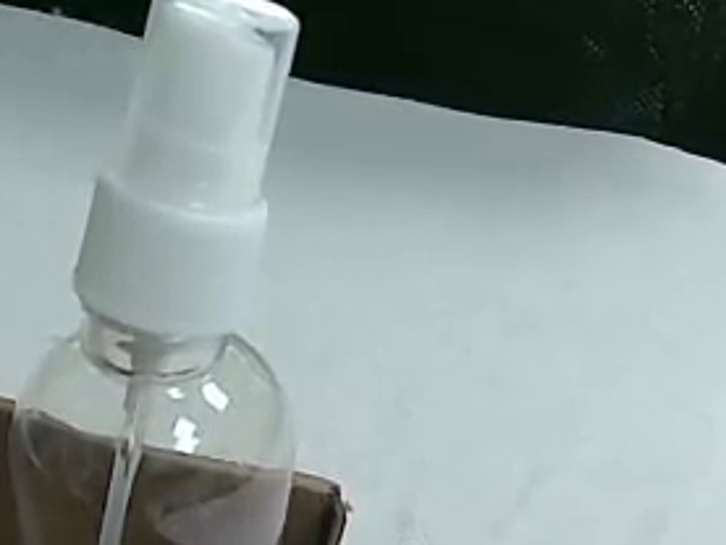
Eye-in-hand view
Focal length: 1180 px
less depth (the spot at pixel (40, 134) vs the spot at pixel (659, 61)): The spot at pixel (40, 134)
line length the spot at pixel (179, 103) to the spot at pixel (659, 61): 441mm
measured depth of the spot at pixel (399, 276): 366mm
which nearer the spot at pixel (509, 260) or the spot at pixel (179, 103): The spot at pixel (179, 103)
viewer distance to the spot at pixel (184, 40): 141mm
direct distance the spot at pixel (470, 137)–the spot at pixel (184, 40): 306mm
